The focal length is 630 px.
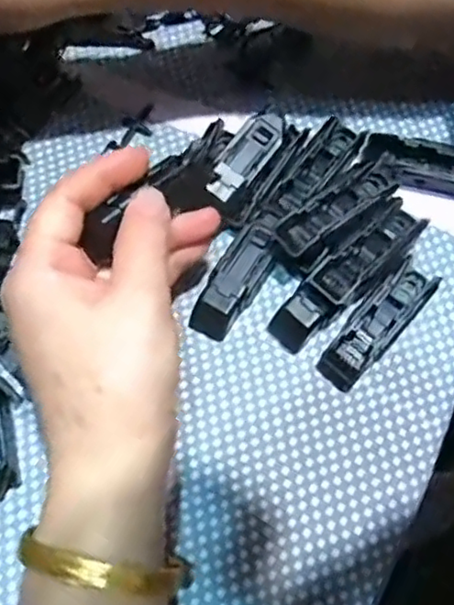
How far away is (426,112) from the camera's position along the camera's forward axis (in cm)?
32.8

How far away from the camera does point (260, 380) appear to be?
0.946 ft

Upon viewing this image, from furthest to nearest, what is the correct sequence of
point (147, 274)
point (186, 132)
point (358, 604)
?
point (186, 132)
point (358, 604)
point (147, 274)

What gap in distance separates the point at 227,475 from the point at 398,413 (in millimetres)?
78

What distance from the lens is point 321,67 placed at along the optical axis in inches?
13.15

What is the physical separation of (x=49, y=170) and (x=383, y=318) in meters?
0.19

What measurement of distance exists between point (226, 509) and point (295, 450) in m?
0.04

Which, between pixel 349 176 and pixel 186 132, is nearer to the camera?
pixel 349 176

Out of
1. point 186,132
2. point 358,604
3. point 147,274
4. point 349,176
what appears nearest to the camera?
point 147,274

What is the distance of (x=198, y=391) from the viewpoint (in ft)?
0.95

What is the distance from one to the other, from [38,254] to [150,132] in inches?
5.23

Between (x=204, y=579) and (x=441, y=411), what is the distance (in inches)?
4.70

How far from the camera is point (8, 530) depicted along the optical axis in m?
0.28

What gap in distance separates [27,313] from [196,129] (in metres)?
0.16

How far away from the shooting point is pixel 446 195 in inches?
12.29

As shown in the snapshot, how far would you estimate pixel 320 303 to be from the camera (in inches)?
11.15

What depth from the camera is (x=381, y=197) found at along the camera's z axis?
0.932 ft

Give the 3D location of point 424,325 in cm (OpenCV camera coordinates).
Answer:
(9.2, 1.0, 29.1)

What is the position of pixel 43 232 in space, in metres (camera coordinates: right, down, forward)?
(-0.065, -0.026, 0.231)

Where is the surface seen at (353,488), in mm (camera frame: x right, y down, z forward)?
(54, 76, 273)

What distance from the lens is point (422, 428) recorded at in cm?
27.7

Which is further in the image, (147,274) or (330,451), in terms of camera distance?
(330,451)

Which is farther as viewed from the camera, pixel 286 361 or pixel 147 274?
pixel 286 361
